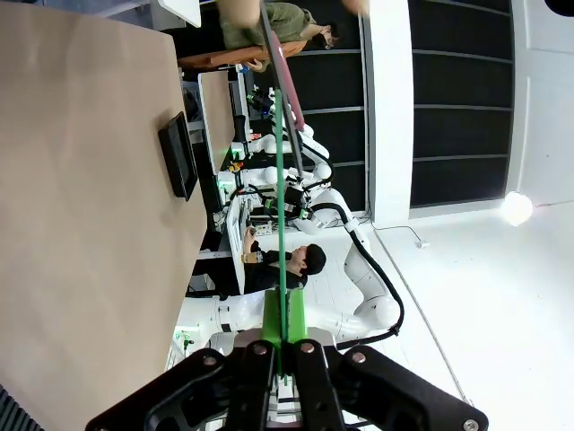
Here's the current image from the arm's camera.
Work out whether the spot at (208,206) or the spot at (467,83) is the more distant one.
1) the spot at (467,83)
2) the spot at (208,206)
1
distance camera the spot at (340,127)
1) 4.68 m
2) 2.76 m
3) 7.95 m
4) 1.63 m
1
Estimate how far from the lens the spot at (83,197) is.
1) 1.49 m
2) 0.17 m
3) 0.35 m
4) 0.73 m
3
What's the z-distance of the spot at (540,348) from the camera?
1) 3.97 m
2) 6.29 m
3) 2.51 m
3
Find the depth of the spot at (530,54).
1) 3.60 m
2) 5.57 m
1
